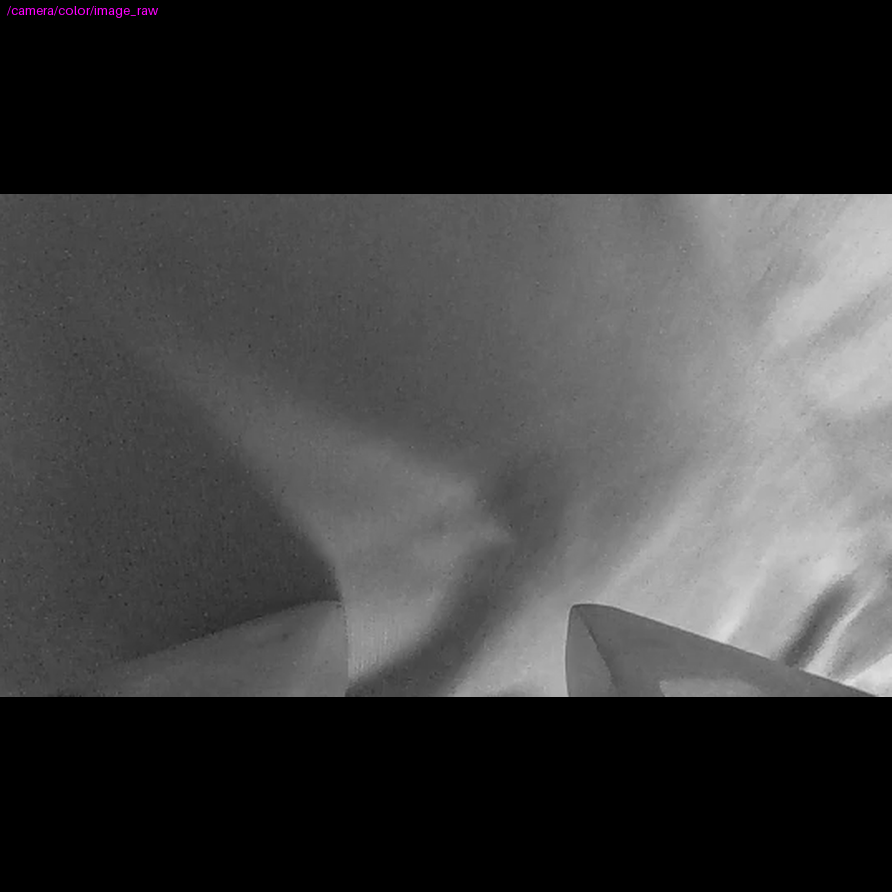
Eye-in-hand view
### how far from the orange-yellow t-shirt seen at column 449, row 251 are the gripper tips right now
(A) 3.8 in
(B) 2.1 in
B

